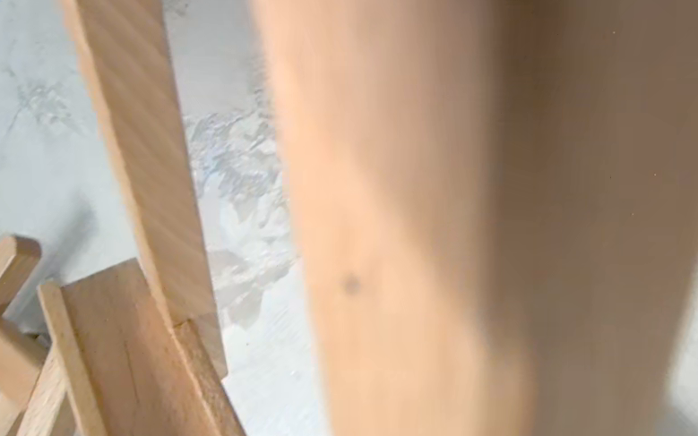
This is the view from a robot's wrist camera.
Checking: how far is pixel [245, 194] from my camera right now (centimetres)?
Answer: approximately 32.7 centimetres
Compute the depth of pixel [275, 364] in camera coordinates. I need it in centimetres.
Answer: approximately 29.0 centimetres
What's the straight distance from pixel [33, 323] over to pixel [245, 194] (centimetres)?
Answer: approximately 13.4 centimetres
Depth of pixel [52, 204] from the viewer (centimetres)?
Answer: approximately 39.1 centimetres
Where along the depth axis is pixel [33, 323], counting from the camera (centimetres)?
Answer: approximately 36.7 centimetres
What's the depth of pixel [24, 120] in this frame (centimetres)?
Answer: approximately 42.7 centimetres
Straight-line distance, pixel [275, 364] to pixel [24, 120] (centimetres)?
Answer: approximately 24.9 centimetres
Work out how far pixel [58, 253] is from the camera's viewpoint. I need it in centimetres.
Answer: approximately 37.6 centimetres
